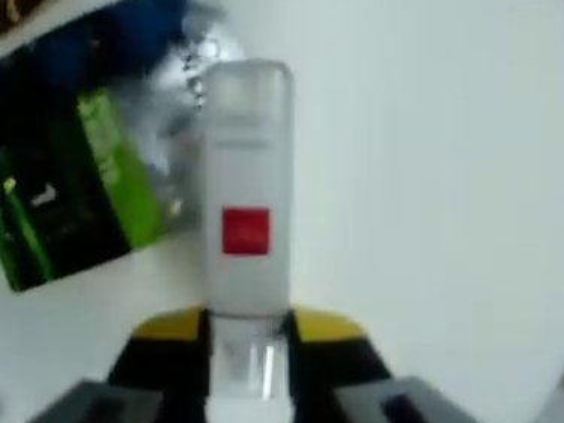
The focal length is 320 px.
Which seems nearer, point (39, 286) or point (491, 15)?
point (39, 286)

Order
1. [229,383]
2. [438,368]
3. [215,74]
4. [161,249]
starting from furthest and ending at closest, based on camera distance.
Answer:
[438,368] → [161,249] → [229,383] → [215,74]

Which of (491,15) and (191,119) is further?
(491,15)

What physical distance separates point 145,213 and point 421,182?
0.497 ft

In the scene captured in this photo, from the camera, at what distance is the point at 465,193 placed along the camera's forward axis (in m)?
0.187

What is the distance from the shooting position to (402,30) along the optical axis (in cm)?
15.3

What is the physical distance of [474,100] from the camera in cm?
17.7

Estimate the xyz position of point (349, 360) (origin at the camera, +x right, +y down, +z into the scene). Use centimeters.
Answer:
(1.9, 4.0, 7.7)

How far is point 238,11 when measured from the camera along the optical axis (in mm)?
128

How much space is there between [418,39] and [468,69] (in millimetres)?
48

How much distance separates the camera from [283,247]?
0.103 metres

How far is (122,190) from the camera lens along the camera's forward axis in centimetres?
12.7

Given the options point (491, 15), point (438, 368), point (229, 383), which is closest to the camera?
point (229, 383)

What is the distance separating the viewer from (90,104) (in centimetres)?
11.5

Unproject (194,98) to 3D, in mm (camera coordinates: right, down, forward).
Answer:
(-38, -49, 129)

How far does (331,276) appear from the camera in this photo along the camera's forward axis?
6.64 inches

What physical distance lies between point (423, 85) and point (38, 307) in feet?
0.831

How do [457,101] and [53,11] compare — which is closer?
[53,11]

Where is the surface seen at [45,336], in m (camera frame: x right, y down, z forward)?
(-0.130, 0.077, 0.132)

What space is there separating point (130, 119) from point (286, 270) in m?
0.091

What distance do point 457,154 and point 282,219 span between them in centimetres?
14.4

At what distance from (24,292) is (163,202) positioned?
0.325 feet

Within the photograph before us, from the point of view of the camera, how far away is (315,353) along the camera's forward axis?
0.264 ft
